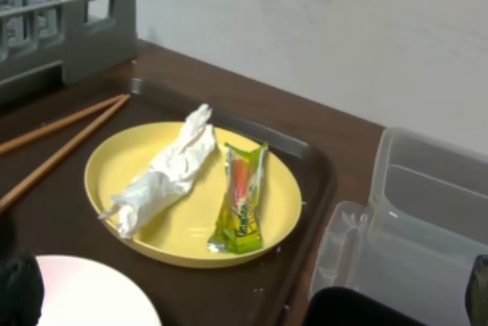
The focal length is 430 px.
Question: Please give the horizontal and the vertical move that line up the jaws with the brown tray at column 218, row 304.
Answer: 21 mm to the left, then 154 mm down.

Question: Which way is the white wrapper at column 162, row 184 from the fingertips, left or right, and how far?
Answer: 71 mm to the left.

Question: Is the green-and-orange snack wrapper at column 236, row 237 within a radius of 100 mm around the gripper fingertips? (yes/no)
Answer: No.

Question: Please estimate how far the brown tray at column 218, row 304 lies ahead of the gripper tips along its pointing axis.
Answer: 145 mm.

Question: Along the approach vector, what's the offset from the TCP to the white wrapper at column 162, row 184?
Answer: 230 mm.

